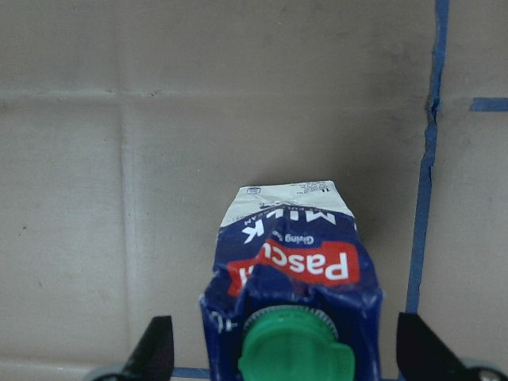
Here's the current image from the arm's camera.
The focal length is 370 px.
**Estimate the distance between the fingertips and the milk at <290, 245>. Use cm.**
4.0 cm

